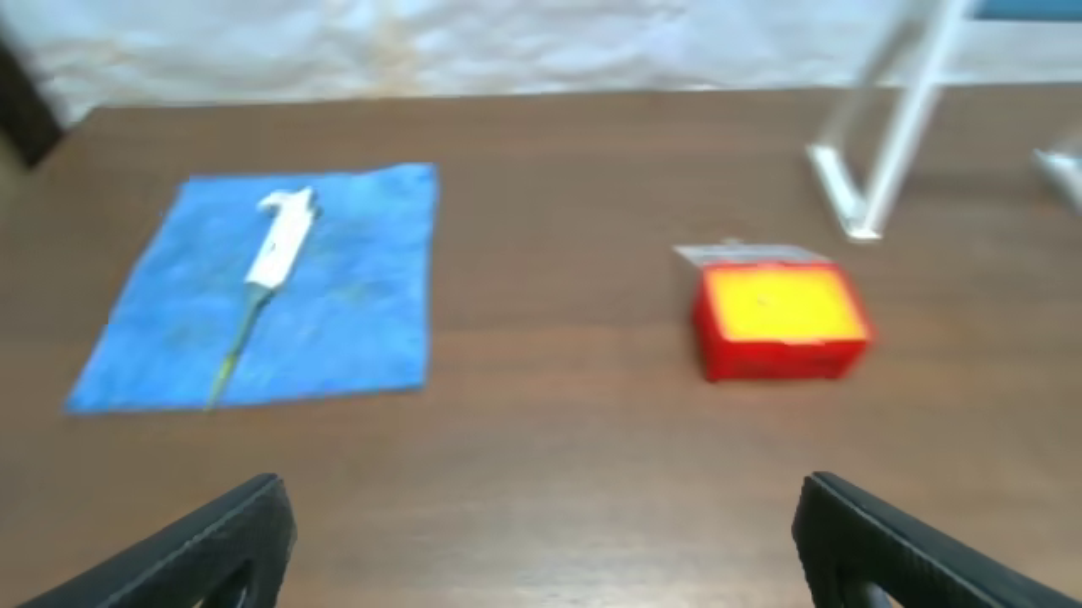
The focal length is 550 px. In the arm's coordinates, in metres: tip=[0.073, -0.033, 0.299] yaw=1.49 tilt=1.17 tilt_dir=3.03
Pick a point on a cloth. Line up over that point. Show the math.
Cloth: at (340, 336)
Where the gripper would land: below the picture
Error right in the picture ≈ -0.179 m
Error up in the picture ≈ 0.256 m
Picture right, in the arm's axes = (cos(yaw), sin(yaw)) = (cos(1.49), sin(1.49)) = (0.081, 0.997)
Picture up, in the arm's axes = (-sin(yaw), cos(yaw)) = (-0.997, 0.081)
Move = error right × picture right + error up × picture up = -0.179 × (0.081, 0.997) + 0.256 × (-0.997, 0.081) = (-0.270, -0.158) m
Target = tip + move = (0.073, -0.033) + (-0.270, -0.158) = (-0.197, -0.191) m
Length of the move = √((-0.270)² + (-0.158)²) = 0.313 m
Lined up before moving (within 0.02 m)? 0.313 ≥ 0.02, so no
